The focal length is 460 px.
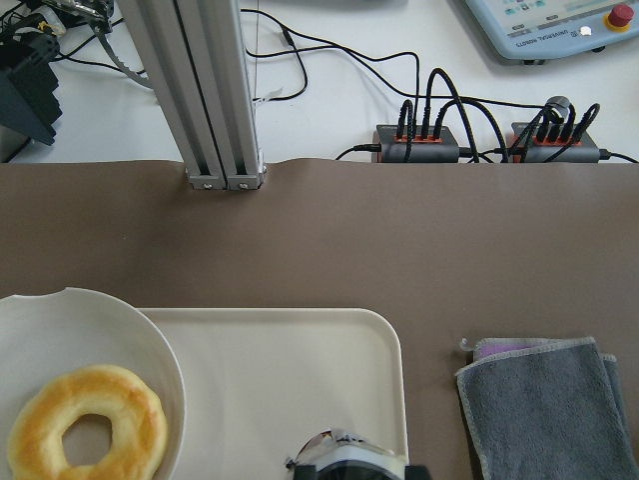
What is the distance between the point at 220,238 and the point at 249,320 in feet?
0.264

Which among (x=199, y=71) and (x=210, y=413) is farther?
(x=210, y=413)

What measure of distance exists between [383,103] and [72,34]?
442mm

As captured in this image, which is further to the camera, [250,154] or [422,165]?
[422,165]

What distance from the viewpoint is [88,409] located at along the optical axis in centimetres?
33.4

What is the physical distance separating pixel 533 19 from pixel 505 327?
46.5 cm

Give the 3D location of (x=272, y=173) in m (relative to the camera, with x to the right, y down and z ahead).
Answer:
(-0.047, -0.062, 0.444)

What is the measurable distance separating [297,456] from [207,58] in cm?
29.1

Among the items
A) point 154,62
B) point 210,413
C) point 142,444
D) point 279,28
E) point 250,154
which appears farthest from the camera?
point 279,28

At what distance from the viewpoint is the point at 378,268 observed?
0.414 metres

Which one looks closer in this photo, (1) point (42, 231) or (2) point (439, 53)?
(1) point (42, 231)

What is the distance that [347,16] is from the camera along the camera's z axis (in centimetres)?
66.5

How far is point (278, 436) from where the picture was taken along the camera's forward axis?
1.178 feet

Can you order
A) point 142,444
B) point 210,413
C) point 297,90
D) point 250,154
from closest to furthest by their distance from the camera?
point 142,444
point 210,413
point 250,154
point 297,90

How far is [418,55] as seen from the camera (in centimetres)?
64.3

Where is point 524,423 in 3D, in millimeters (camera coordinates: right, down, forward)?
(161, 146, 364)

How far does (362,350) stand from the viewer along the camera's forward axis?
0.386 m

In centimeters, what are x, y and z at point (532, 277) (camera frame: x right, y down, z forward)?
(19.2, 3.5, 41.8)

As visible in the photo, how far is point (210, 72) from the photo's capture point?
0.302 m

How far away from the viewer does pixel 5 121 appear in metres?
0.496

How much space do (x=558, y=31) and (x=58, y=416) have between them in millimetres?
714

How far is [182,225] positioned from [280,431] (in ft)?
0.647

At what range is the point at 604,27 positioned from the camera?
2.048 ft
